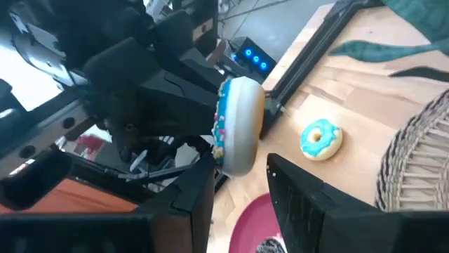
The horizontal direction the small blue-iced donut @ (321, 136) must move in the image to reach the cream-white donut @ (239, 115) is left.
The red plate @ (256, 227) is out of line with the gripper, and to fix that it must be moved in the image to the left.
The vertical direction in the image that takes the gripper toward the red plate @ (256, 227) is down.
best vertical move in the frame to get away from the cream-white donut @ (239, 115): down
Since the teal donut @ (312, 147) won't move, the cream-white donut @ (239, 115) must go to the right in the image to meet it.
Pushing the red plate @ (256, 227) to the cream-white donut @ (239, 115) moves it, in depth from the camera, closer
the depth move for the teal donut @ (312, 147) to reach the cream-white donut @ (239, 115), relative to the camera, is closer
